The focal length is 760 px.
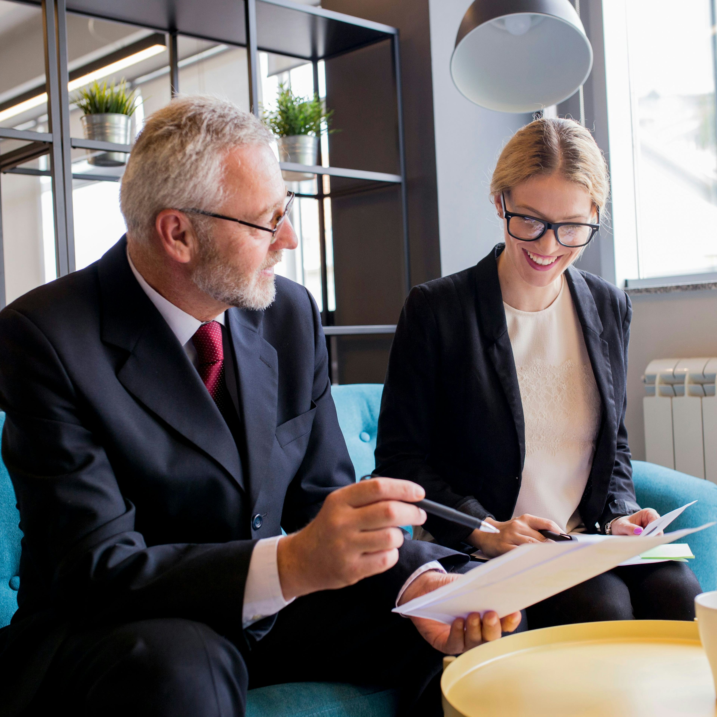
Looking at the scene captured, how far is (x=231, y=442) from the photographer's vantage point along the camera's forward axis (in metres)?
1.15

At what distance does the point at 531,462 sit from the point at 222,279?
73 cm

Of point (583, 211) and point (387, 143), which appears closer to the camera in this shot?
point (583, 211)

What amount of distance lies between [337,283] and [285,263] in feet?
1.11

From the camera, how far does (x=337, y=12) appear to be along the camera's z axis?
3240 mm

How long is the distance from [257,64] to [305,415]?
1.82m

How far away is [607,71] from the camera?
9.98 ft

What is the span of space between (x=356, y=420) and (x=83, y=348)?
1092mm

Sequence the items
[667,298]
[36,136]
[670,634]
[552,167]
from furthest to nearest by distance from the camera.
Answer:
[667,298] > [36,136] > [552,167] > [670,634]

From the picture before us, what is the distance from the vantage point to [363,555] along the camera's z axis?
0.86 m

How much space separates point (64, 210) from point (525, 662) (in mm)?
1935

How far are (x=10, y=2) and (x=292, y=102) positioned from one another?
1052 millimetres

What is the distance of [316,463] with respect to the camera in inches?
53.1

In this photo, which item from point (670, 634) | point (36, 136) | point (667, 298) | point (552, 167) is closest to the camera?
point (670, 634)

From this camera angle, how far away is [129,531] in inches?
40.1

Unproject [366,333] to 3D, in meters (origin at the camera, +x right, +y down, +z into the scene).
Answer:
(0.03, -0.10, 3.14)

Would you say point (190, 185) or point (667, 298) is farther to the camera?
point (667, 298)

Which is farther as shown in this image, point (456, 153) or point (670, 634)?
point (456, 153)

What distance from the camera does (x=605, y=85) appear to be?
3.05m

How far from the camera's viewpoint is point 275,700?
109 cm

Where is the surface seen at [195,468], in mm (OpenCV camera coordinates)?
(-239, 161, 1111)

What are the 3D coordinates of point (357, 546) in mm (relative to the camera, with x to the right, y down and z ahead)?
(-1, 211, 846)

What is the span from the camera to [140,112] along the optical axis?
266 cm
